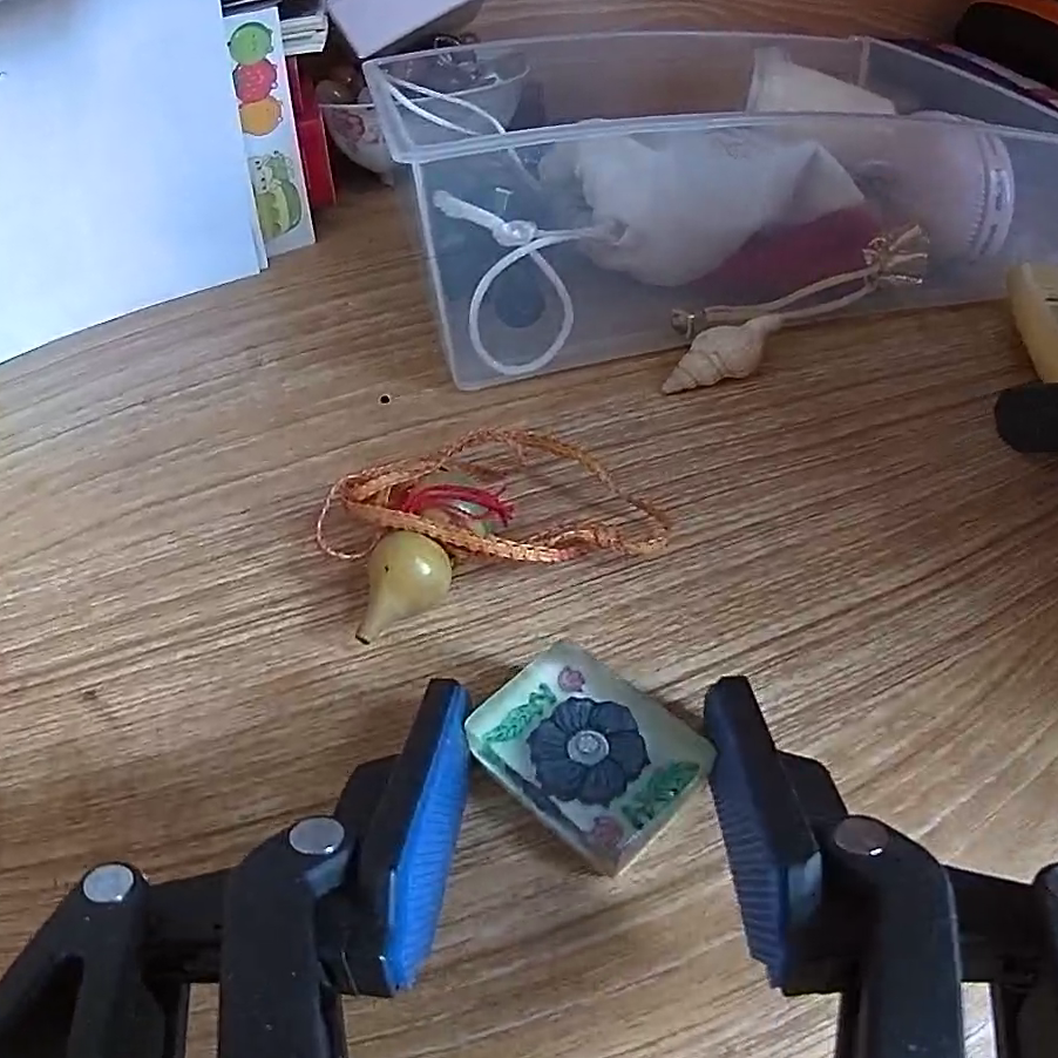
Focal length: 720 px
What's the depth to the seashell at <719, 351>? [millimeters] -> The camera is 192 mm from the seashell at <719, 351>.
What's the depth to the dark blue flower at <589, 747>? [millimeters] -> The camera is 112 mm from the dark blue flower at <589, 747>.
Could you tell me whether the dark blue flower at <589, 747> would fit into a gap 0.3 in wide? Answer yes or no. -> No
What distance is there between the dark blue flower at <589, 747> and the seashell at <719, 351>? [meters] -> About 0.121 m.
